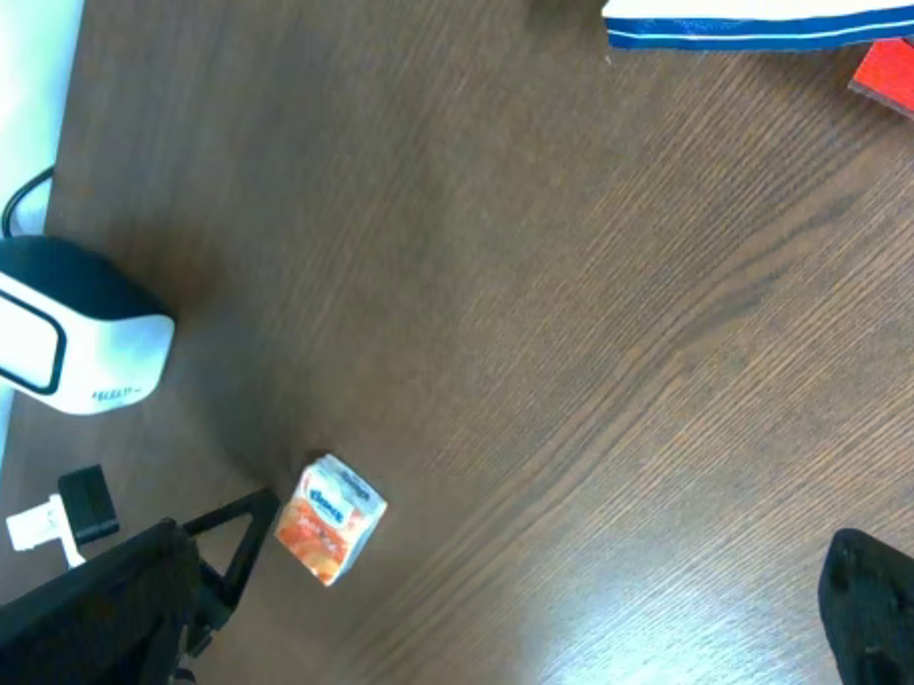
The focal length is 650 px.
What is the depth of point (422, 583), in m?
0.429
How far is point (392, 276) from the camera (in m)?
0.365
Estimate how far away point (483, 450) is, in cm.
37.4
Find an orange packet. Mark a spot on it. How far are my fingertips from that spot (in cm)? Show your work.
Where the fingertips would meet: pixel (505, 560), depth ≈ 9.5 cm
Orange packet: pixel (332, 515), depth ≈ 42.4 cm
Ahead = object depth − fingertip depth = 42.4 − 9.5 = 32.9 cm
Right of the fingertips ≈ -11.3 cm
Down from the fingertips ≈ 9.2 cm
Distance = √(ahead² + right² + down²) = √(32.9² + (-11.3)² + 9.2²) = 36.0 cm
